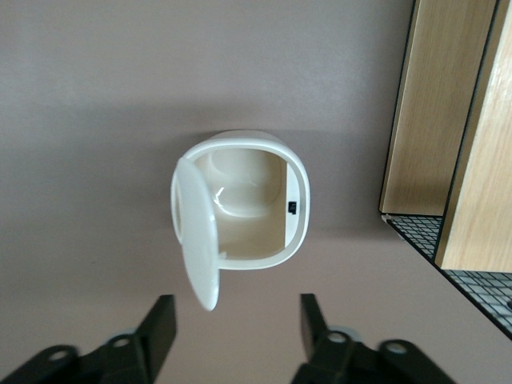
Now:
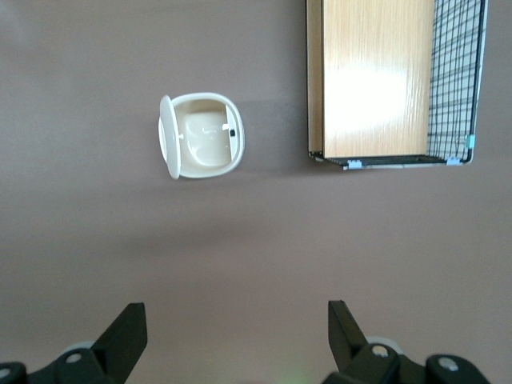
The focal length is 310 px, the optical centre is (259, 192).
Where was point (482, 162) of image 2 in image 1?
out of view
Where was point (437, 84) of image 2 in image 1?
out of view
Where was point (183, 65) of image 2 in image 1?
[213, 67]
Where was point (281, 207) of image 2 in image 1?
[329, 274]
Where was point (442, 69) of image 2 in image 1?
out of view
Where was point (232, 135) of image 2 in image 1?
[291, 211]
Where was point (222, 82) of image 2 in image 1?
[270, 100]
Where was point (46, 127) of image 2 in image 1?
out of view
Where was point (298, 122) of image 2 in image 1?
[372, 168]
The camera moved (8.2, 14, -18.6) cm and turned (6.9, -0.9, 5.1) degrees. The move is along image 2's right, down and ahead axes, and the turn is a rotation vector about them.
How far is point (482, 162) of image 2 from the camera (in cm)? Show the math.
Same point in image 1: out of view, so can't triangulate
Estimated depth ~ 61.4 cm
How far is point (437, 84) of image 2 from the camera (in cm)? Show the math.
Same point in image 1: out of view, so can't triangulate
Estimated depth ~ 42.4 cm
